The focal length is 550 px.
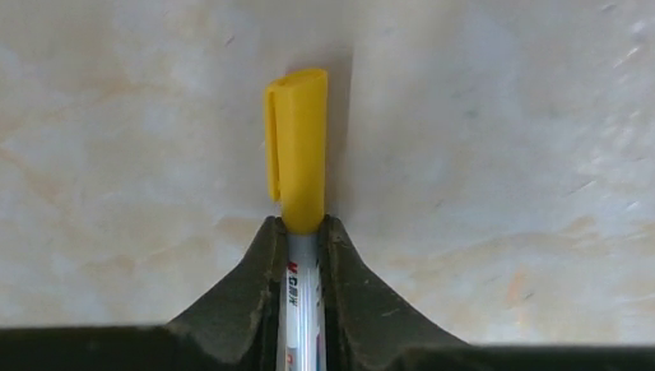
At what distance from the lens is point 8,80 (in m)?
0.147

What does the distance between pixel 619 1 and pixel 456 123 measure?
0.043 metres

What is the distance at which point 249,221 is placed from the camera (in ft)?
0.522

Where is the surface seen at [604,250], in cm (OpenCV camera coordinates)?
(7.2, 1.7, 14.7)

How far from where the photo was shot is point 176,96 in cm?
14.2

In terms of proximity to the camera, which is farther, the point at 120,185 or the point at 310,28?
the point at 120,185

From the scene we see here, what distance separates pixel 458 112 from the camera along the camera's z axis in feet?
0.438

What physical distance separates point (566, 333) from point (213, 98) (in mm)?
120

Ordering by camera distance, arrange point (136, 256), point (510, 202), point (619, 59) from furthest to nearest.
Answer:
point (136, 256) > point (510, 202) > point (619, 59)

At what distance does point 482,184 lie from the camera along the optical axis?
142 millimetres

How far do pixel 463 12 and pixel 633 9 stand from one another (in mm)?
35

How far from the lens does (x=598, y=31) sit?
0.393 ft

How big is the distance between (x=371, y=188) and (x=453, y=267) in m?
0.033

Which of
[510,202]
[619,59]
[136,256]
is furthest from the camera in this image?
[136,256]

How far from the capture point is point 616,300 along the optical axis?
0.154 meters

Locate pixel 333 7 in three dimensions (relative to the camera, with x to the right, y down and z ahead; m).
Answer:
(0.001, -0.041, 0.125)

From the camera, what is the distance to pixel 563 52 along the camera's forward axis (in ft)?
0.404

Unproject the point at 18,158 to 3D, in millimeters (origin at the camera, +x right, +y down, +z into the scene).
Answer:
(-93, -8, 160)

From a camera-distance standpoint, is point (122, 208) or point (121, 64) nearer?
point (121, 64)

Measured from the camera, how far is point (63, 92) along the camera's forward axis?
0.146 metres

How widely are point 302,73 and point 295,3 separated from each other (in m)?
0.016

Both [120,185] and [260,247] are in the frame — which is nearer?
[260,247]

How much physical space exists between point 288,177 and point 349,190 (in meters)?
0.021
